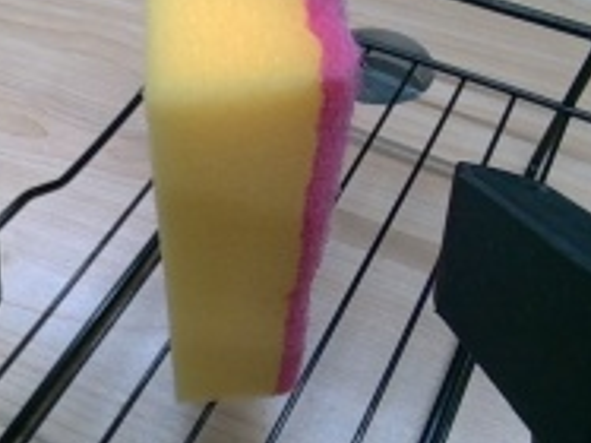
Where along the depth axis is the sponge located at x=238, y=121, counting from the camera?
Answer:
The depth is 0.096 metres.
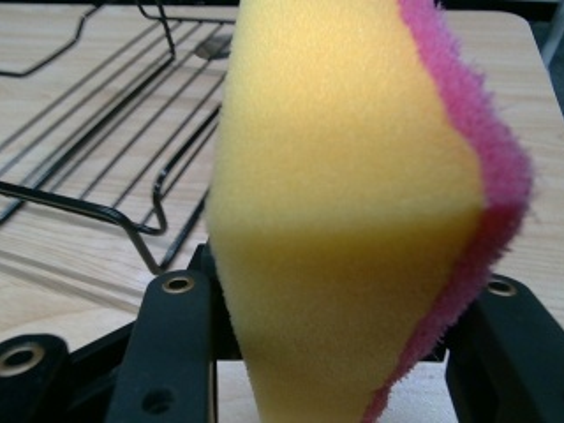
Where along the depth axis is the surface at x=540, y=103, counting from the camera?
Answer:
The depth is 0.243 metres.
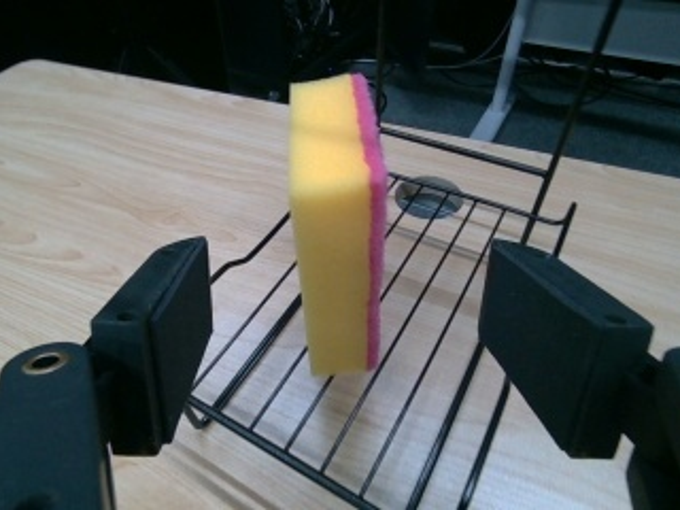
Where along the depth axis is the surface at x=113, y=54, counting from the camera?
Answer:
The depth is 1.302 metres.
